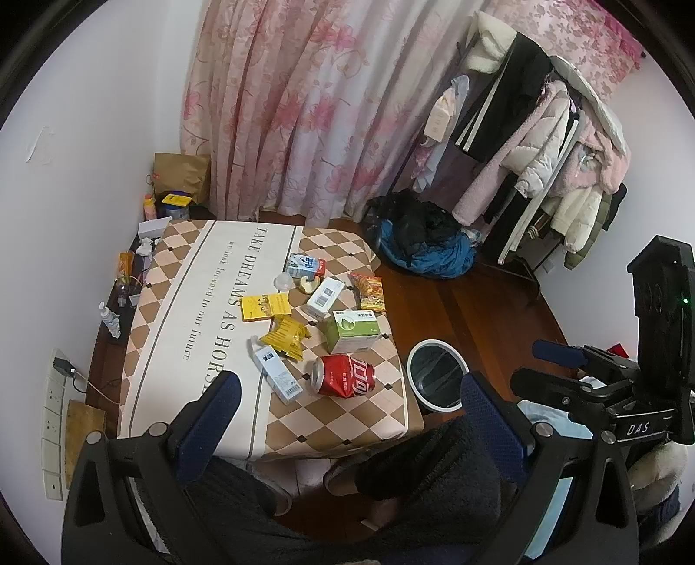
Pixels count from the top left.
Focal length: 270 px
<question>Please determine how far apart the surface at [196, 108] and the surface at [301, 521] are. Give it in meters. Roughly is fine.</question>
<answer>roughly 1.64 meters</answer>
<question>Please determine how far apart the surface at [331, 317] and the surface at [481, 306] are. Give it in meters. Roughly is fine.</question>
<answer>roughly 1.31 meters</answer>
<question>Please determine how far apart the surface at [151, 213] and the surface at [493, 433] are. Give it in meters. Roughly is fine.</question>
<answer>roughly 1.37 meters</answer>
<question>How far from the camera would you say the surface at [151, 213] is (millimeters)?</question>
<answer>roughly 945 millimeters</answer>
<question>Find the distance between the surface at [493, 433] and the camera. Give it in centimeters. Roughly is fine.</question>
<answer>roughly 8 centimeters</answer>
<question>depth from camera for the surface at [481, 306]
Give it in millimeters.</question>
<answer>roughly 1504 millimeters</answer>
